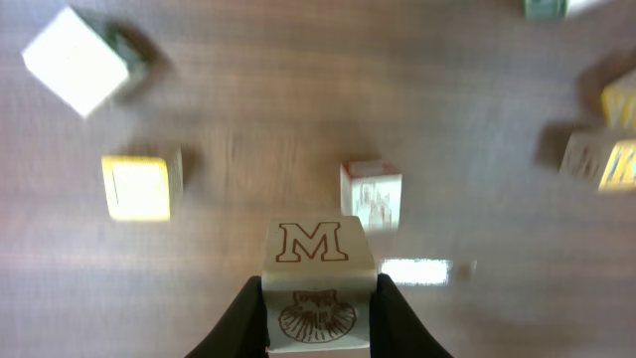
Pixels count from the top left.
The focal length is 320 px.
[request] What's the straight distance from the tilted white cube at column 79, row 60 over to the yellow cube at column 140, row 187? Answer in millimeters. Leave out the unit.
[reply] 61
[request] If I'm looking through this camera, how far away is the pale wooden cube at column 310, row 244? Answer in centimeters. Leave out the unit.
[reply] 9.8
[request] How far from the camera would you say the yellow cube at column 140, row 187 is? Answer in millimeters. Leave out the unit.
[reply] 159
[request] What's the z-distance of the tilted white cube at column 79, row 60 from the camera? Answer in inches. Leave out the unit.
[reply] 5.3
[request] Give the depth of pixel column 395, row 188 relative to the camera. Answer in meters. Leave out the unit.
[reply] 0.182
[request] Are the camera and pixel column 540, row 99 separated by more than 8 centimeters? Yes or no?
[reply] yes
